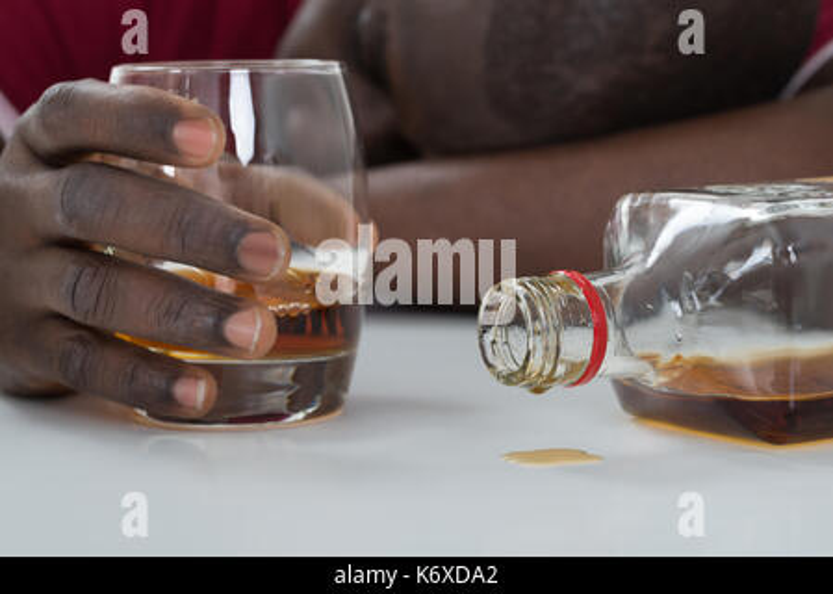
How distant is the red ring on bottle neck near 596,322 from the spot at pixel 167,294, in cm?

12.8

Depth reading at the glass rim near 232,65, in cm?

55.7

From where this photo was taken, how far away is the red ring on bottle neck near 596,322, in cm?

53.4

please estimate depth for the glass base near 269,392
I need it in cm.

56.5

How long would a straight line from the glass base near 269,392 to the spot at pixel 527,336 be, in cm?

8.7

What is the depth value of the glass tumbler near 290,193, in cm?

55.0

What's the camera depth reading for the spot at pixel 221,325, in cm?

54.1

